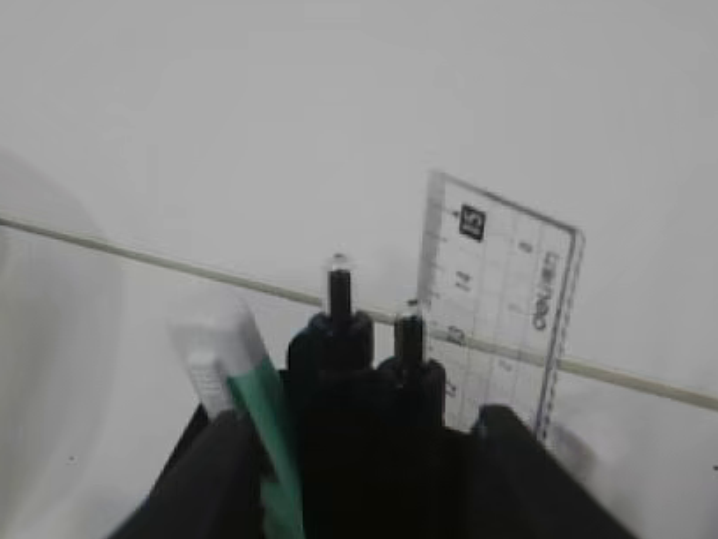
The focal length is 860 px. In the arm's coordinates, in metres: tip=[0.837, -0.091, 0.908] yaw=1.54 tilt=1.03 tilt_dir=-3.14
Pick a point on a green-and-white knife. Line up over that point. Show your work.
Green-and-white knife: pixel (238, 381)
Spot straight below the gripper: (366, 513)
Error right in the picture: about -0.021 m
Error up in the picture: about 0.018 m
Picture right, in the arm's axes = (cos(yaw), sin(yaw)) = (cos(1.54), sin(1.54)) = (0.031, 1.000)
Picture up, in the arm's axes = (-sin(yaw), cos(yaw)) = (-1.000, 0.031)
Move = error right * picture right + error up * picture up = -0.021 * (0.031, 1.000) + 0.018 * (-1.000, 0.031) = (-0.019, -0.020) m
Target = tip + move = (0.837, -0.091) + (-0.019, -0.020) = (0.818, -0.111) m
Length of the move = sqrt((-0.019)^2 + (-0.020)^2) = 0.028 m
Lined up before the move (within 0.02 m)? 0.028 >= 0.02, so no
